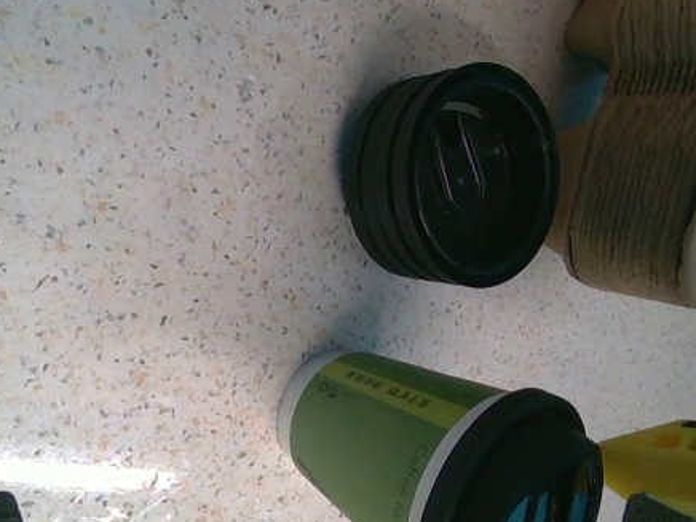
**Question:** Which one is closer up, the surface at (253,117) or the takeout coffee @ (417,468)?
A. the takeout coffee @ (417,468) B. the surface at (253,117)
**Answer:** A.

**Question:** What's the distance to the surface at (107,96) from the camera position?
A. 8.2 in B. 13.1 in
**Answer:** A.

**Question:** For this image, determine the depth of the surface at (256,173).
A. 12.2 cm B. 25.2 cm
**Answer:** B.

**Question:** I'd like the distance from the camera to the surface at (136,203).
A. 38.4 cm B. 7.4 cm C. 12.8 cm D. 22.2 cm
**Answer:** D.

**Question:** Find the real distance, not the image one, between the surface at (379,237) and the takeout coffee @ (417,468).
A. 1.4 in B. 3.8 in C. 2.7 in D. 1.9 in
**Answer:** B.

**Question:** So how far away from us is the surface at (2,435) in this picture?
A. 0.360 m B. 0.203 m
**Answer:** B.

